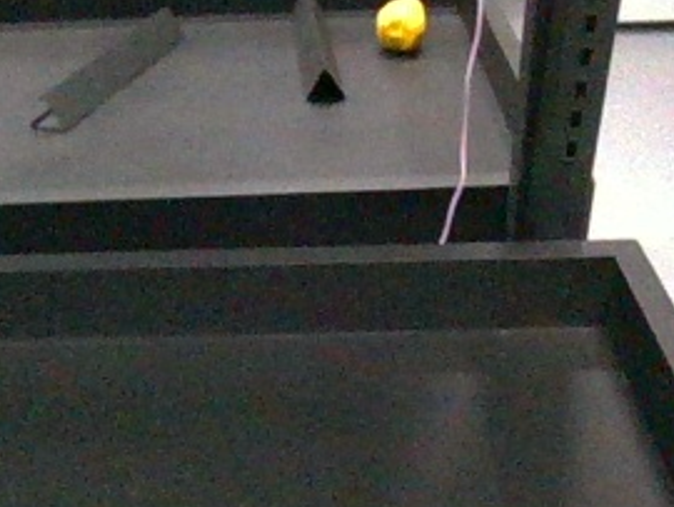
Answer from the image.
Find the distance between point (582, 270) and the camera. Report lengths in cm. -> 82.6cm
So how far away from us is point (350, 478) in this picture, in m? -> 0.692m
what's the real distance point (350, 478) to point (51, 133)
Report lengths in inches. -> 27.0in
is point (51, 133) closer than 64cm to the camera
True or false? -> false
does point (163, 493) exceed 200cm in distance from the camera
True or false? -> false
